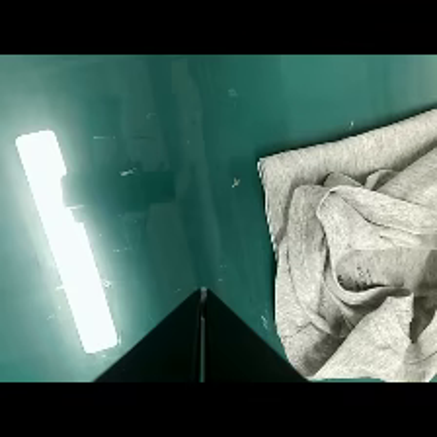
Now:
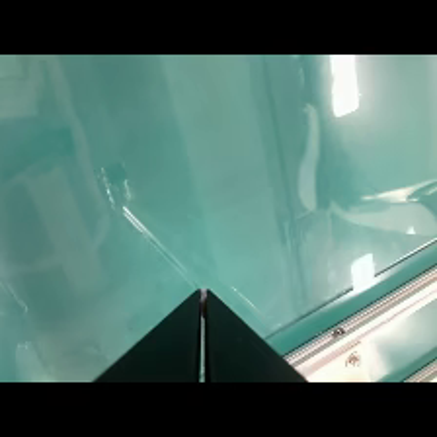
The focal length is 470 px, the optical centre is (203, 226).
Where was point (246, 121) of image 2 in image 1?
out of view
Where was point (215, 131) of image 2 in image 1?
out of view
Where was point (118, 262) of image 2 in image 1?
out of view
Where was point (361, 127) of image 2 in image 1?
out of view
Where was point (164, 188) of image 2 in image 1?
out of view
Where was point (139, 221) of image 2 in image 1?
out of view
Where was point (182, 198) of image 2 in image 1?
out of view
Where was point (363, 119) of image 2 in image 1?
out of view
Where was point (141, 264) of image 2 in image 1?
out of view
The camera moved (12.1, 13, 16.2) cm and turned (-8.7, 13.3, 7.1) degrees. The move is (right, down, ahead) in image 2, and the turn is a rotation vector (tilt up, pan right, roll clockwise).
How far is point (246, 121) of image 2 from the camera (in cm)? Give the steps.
In image 1: out of view, so can't triangulate
Depth ≈ 33.5 cm
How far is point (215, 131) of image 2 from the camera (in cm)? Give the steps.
In image 1: out of view, so can't triangulate
Depth ≈ 32.7 cm
